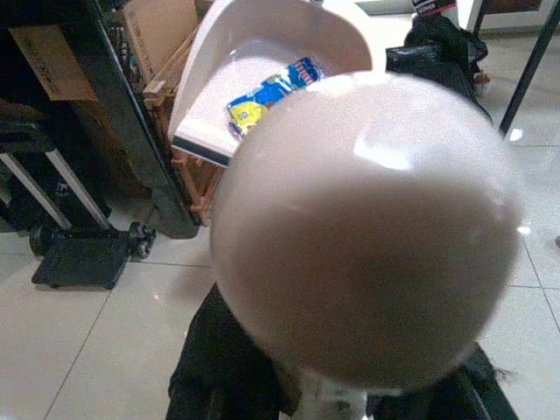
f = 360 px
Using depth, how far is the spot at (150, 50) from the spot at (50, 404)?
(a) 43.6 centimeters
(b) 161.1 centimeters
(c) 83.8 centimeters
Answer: c
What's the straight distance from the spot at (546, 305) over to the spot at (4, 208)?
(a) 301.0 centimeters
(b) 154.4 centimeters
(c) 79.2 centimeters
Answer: b
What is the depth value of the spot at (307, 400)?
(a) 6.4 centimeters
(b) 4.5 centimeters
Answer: a
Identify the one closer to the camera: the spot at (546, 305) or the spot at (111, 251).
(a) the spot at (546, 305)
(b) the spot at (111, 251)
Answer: a
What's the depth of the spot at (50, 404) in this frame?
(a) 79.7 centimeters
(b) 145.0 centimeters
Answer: a
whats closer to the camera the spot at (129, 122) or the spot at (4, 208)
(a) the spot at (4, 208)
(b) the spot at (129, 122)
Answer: b
